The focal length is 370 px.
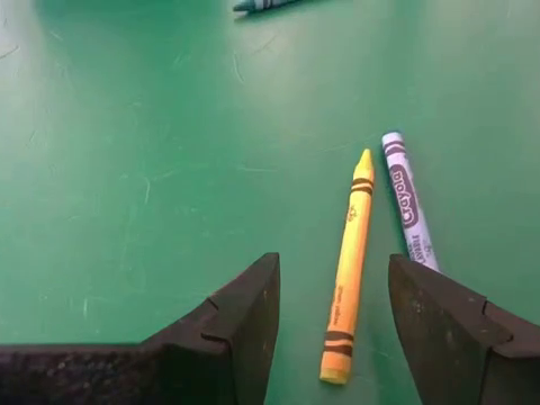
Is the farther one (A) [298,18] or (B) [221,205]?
(A) [298,18]

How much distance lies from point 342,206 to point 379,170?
0.03 metres

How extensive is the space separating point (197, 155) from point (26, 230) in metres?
0.07

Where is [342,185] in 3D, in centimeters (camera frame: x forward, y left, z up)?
(14.8, -3.0, 0.7)

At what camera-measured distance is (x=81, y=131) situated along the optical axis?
173mm

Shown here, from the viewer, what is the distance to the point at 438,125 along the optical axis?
16.3cm

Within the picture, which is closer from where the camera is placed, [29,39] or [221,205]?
[221,205]

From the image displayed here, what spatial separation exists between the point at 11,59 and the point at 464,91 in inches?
9.32

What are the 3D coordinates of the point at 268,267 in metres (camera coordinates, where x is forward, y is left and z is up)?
(0.094, 0.000, -0.017)

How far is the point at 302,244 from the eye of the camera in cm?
13.5

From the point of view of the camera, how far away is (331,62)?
19.1 centimetres

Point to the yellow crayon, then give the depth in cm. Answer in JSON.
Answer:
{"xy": [347, 268], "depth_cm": 12.1}

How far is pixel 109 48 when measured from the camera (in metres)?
0.21

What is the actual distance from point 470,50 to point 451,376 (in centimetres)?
18.9

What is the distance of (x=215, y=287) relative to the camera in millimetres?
128

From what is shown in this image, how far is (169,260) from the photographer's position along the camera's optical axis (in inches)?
5.31

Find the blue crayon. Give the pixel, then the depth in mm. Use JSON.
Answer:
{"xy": [408, 203], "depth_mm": 133}

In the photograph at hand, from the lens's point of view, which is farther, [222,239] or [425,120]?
[425,120]

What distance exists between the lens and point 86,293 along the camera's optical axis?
0.13 metres
